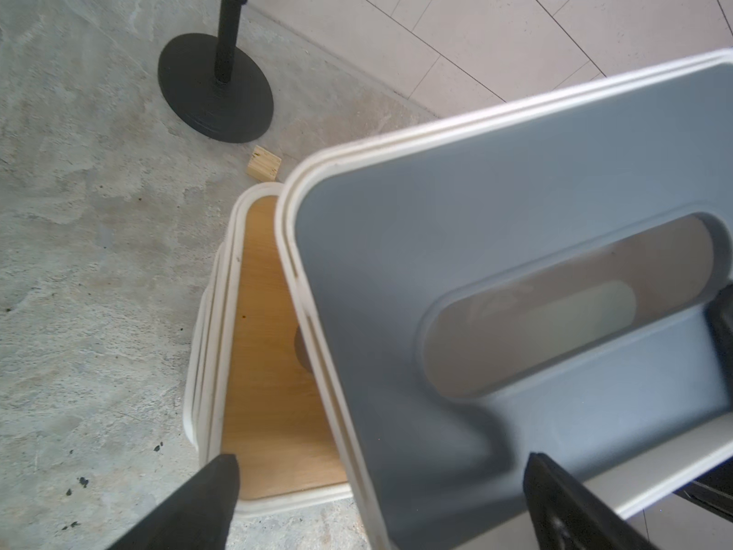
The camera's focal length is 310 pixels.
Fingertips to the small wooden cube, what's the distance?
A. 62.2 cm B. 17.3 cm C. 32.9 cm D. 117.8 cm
C. 32.9 cm

